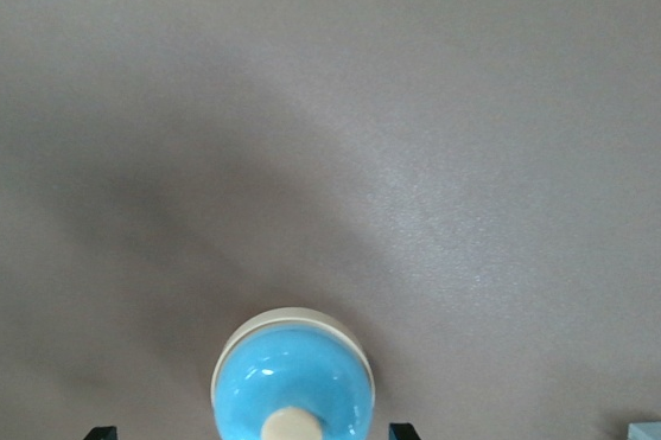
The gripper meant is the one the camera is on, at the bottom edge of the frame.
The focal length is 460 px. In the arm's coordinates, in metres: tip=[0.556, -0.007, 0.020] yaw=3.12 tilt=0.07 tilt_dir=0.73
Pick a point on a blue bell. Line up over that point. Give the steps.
Blue bell: pixel (293, 408)
Where the gripper would land: (253, 433)
Offset right in the picture ≈ 0.015 m
Offset up in the picture ≈ 0.016 m
Picture right, in the arm's axes = (cos(yaw), sin(yaw)) = (cos(3.12), sin(3.12)) = (-1.000, 0.022)
Picture up, in the arm's axes = (-sin(yaw), cos(yaw)) = (-0.022, -1.000)
Move = offset right * picture right + offset up * picture up = 0.015 * (-1.000, 0.022) + 0.016 * (-0.022, -1.000) = (-0.015, -0.016) m
Target = tip + move = (0.556, -0.007) + (-0.015, -0.016) = (0.541, -0.023) m
Distance to move = sqrt((-0.015)^2 + (-0.016)^2) = 0.022 m
Already lined up (within 0.02 m)? 0.022 >= 0.02, so no
